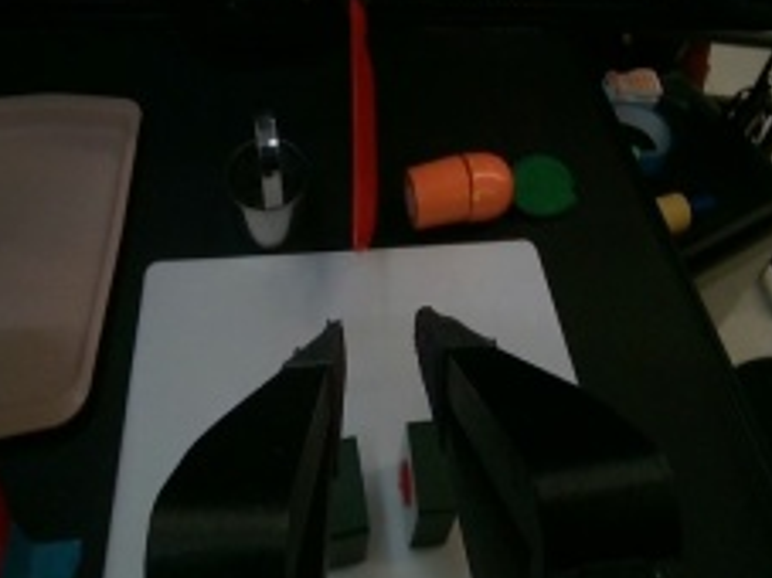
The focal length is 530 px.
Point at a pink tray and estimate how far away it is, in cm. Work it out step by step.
Location: (32, 192)
Endpoints: (37, 96), (37, 430)
Apparent size = 430 - 96 = 334 px
Actual size ~ 22.4 cm
Distance from the camera = focal length * actual size / apparent size = 530 * 22.4 / 334 = 35.5 cm
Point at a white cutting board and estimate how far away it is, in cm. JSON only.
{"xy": [209, 331], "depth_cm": 33.0}
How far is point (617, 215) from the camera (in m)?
0.402
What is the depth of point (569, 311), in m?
0.355
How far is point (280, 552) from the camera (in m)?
0.069
